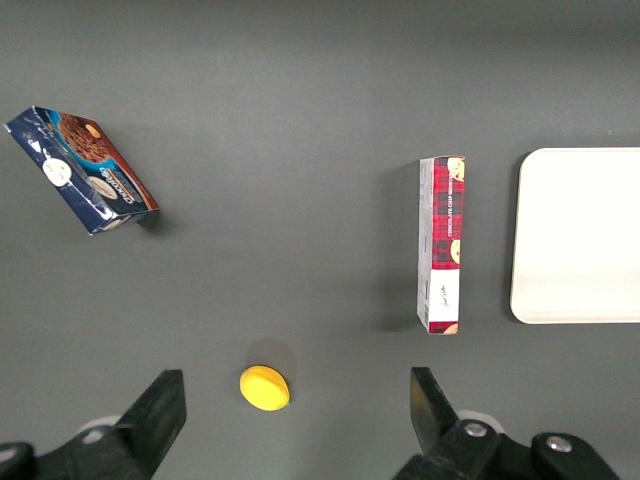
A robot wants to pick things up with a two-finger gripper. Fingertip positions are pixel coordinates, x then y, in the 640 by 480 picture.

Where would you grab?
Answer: [[238, 376], [293, 389]]

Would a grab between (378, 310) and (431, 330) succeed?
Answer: No

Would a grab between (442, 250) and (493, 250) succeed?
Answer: No

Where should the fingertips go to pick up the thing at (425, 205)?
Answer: [[412, 232], [464, 249]]

